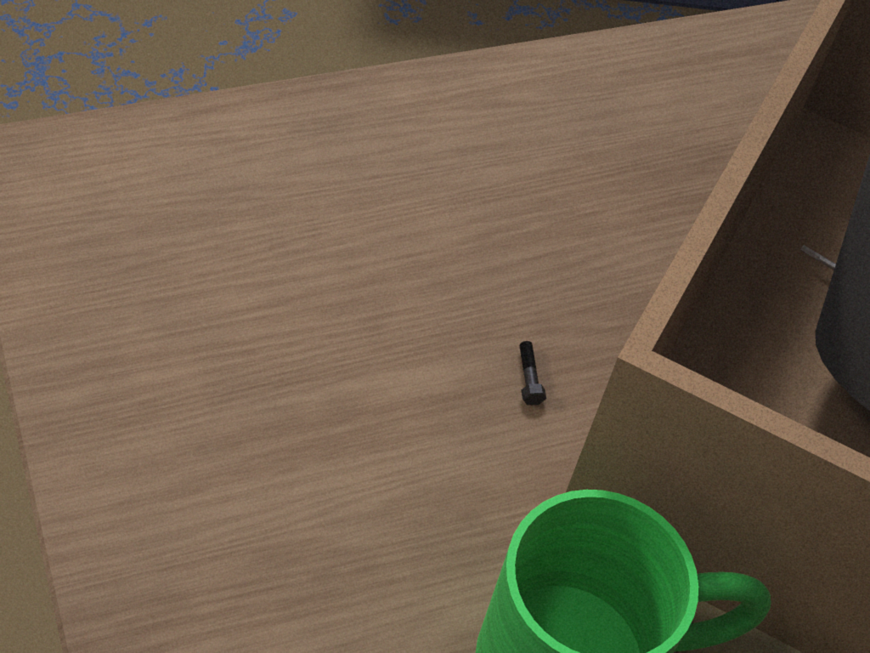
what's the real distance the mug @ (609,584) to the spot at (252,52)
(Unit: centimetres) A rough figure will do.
156 cm
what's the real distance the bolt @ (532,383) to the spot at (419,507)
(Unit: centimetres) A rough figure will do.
8 cm
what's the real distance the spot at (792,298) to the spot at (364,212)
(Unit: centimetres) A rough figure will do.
21 cm
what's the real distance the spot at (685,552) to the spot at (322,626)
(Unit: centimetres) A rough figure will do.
15 cm
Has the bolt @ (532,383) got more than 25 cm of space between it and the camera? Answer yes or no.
Yes
